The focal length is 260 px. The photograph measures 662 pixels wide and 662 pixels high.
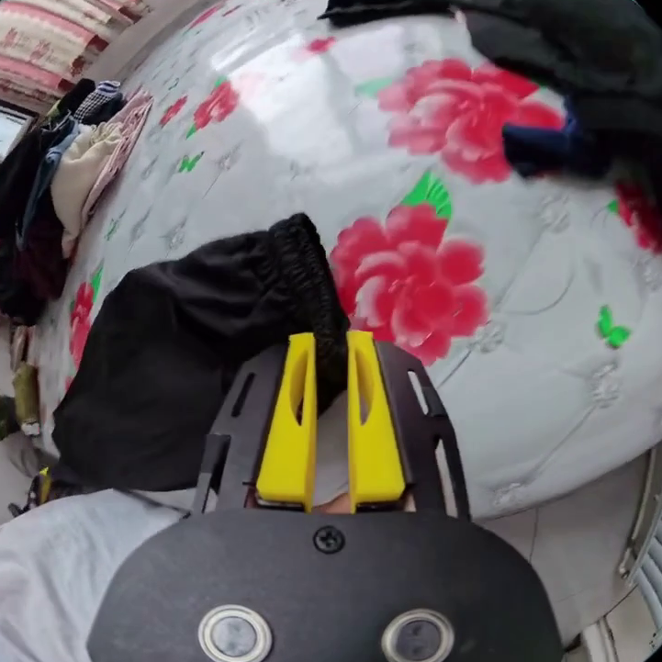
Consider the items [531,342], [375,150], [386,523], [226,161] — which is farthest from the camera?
[226,161]

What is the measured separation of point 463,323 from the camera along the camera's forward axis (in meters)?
0.207

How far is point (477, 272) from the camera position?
205 mm

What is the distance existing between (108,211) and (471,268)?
77.0 centimetres

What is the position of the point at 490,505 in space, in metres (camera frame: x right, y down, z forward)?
(0.157, 0.166, 0.187)

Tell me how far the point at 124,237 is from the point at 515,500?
73.3 centimetres

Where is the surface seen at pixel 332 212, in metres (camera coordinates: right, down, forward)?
(0.003, -0.123, 0.254)

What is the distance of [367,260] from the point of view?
0.239 meters

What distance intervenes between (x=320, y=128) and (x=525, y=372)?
1.149 feet

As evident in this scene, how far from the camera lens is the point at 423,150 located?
0.738ft

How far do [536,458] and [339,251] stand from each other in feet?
0.899

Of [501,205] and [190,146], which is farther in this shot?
[190,146]

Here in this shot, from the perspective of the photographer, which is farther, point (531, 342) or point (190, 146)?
point (190, 146)

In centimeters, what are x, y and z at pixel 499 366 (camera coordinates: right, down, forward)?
(14.5, 2.9, 19.2)

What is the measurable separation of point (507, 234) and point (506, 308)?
6.9cm

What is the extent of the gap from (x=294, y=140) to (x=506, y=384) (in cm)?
36.0

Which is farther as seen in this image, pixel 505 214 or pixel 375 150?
pixel 375 150

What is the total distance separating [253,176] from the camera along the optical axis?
0.965ft

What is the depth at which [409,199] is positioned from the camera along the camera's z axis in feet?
0.750

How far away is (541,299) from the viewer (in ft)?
0.601

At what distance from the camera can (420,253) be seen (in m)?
0.223

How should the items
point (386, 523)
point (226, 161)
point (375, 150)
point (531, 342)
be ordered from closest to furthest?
point (386, 523) → point (531, 342) → point (375, 150) → point (226, 161)

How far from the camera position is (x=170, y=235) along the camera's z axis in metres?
0.341
